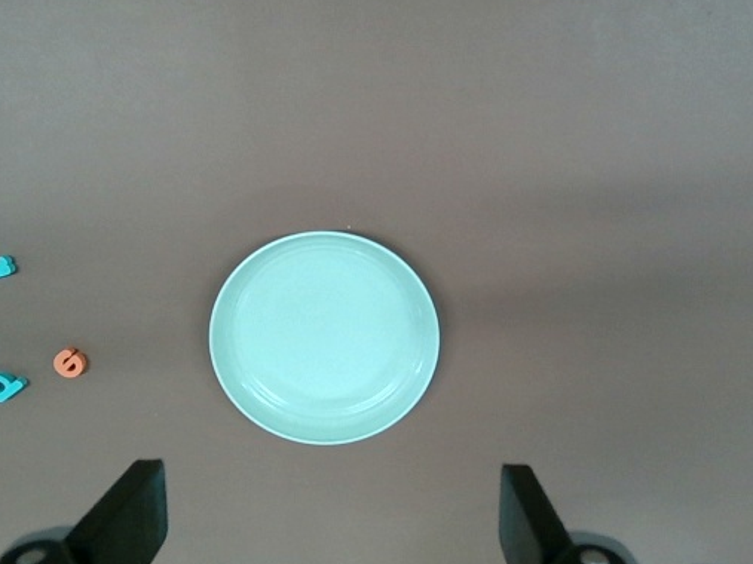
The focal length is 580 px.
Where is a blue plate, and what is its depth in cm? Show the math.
Position in the image: (324, 321)
Endpoints: (210, 338), (438, 338)
Apparent span = 438 - 210 = 228 px
Real span ≈ 19.4 cm
Distance from the camera = focal length · real span / apparent span = 580 · 19.4 / 228 = 49.4 cm
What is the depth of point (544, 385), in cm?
52.7
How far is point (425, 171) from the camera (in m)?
0.479
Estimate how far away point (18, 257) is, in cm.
49.2
